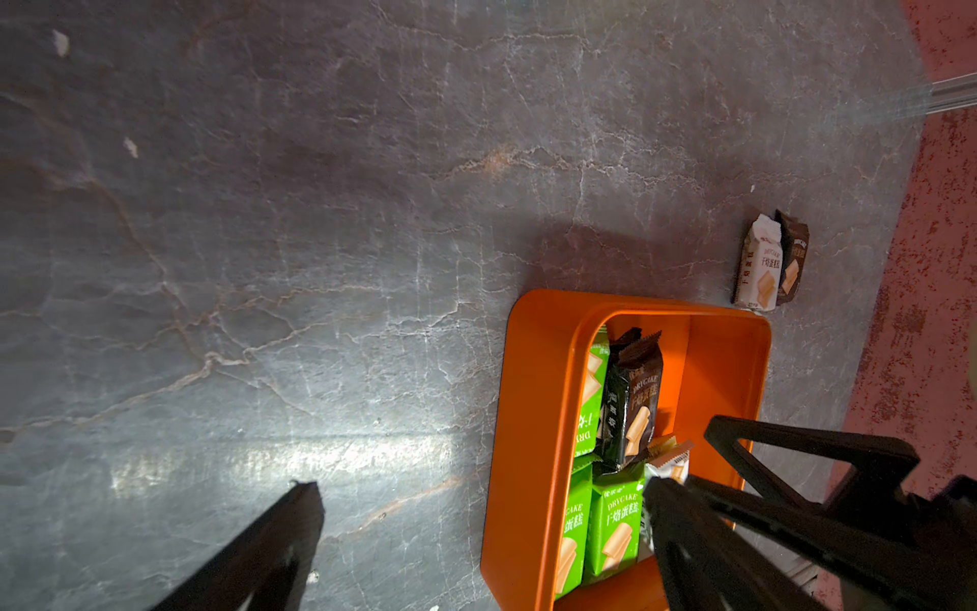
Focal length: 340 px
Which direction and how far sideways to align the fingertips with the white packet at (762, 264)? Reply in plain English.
To be in line with the white packet at (762, 264), the fingertips should slide 254mm to the right.
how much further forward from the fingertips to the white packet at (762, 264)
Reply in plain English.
The remaining forward travel before the fingers are even with the white packet at (762, 264) is 233mm.
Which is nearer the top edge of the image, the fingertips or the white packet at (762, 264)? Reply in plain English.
The white packet at (762, 264) is nearer the top of the image than the fingertips.
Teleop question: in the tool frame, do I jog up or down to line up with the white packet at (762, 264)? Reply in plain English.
To aim directly at the white packet at (762, 264), the end effector must shift, in its own frame, down.
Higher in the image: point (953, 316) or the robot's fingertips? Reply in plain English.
In the image, point (953, 316) appears higher than the robot's fingertips.
